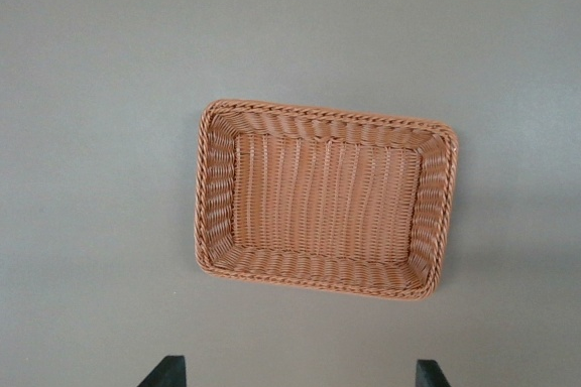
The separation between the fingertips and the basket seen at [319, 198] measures 17 inches.
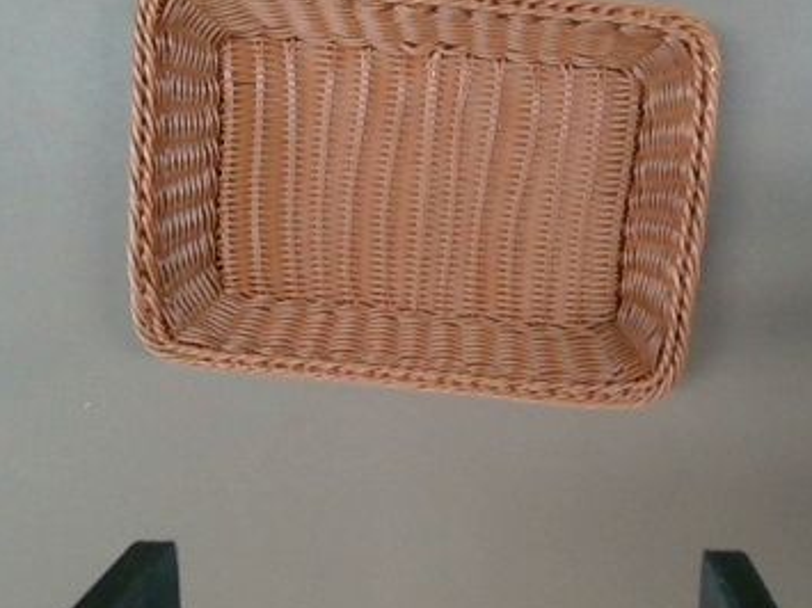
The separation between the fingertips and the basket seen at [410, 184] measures 17 inches.
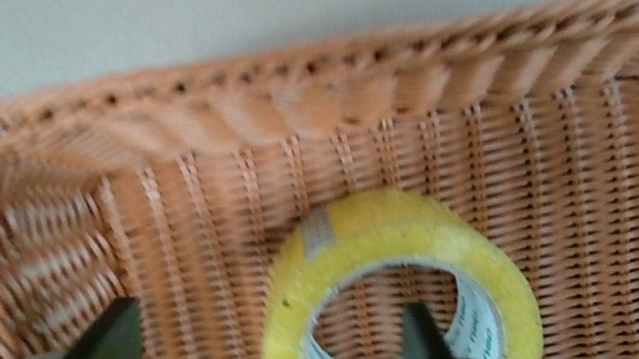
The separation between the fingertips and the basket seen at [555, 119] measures 7 inches.
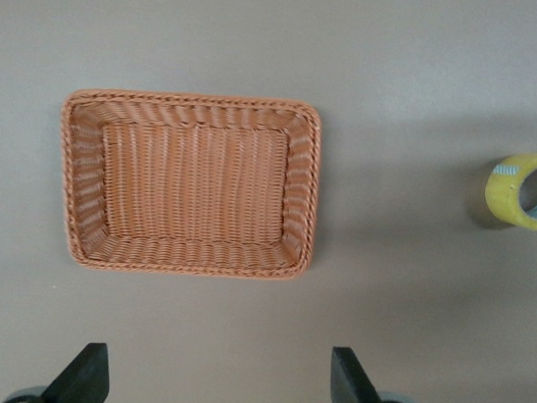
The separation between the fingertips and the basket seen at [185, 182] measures 17 inches.
